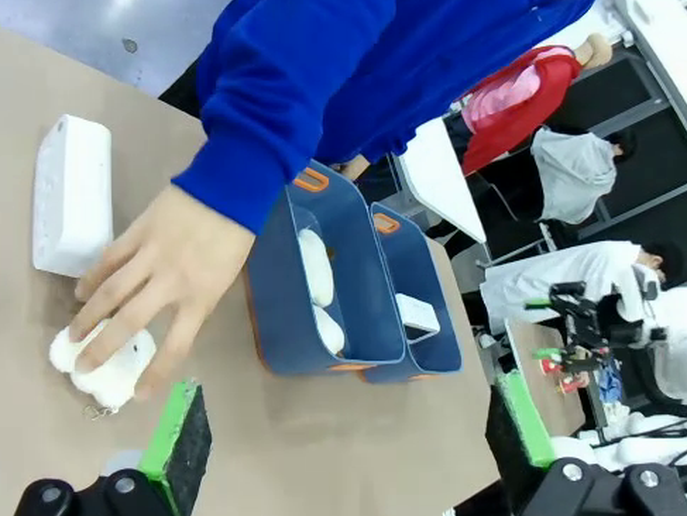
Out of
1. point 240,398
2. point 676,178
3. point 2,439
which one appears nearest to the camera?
point 2,439

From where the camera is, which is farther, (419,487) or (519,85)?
(519,85)

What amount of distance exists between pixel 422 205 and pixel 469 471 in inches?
34.58

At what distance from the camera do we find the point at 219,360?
0.54 m

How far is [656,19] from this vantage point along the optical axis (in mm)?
4205

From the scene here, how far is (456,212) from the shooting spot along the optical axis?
5.561 feet

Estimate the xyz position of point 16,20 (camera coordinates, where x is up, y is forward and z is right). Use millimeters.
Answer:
(755, 1250, -1036)

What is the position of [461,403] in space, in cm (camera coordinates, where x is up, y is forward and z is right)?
(-29.6, 98.3, 23.9)

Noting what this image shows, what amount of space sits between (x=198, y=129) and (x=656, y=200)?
15.360 ft

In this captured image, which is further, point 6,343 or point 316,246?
point 316,246

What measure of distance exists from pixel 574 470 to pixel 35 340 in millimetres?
415

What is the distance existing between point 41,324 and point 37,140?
19.5cm

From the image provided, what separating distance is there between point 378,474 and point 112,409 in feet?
1.34

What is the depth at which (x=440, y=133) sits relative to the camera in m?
1.97

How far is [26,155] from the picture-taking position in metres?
0.43

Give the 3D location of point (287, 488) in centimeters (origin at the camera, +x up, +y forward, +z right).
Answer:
(-25.6, 52.5, -6.5)

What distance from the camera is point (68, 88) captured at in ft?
1.65

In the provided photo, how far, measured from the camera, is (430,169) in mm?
1658

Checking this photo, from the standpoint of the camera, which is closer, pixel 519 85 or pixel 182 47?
pixel 182 47

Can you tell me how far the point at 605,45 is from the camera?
2.39m

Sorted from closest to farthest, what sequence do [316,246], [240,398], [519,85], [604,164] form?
[240,398] < [316,246] < [519,85] < [604,164]

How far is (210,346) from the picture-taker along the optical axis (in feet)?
1.75

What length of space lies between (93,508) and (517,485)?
99 millimetres
